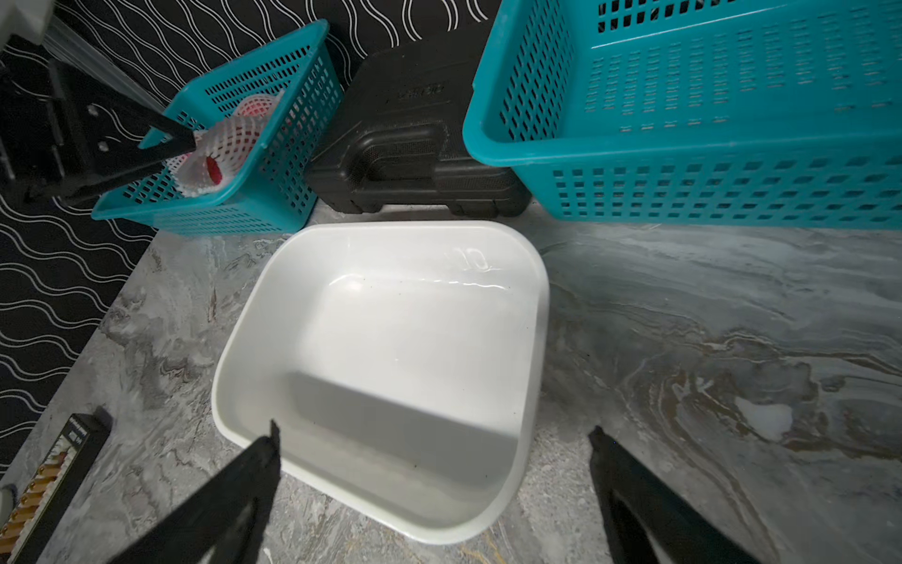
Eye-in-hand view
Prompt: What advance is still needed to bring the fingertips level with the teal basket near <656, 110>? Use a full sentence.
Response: The approach-axis offset between the TCP and the teal basket near <656, 110> is 22.8cm.

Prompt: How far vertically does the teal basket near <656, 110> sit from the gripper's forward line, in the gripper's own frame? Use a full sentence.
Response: In the eye-in-hand camera, the up/down gap between the gripper's aim and the teal basket near <656, 110> is 8.5cm up.

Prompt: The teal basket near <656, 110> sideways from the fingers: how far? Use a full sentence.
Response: The TCP must translate sideways to align with the teal basket near <656, 110>, by 17.8cm right.

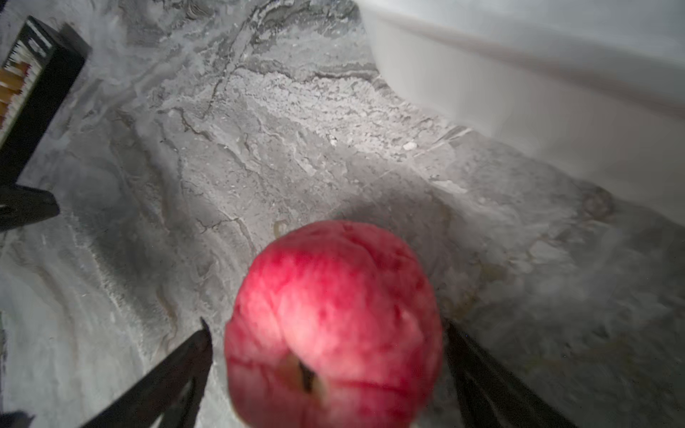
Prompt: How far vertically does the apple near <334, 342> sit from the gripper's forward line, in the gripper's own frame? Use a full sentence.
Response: In the eye-in-hand camera, the up/down gap between the gripper's aim and the apple near <334, 342> is 3.7cm up.

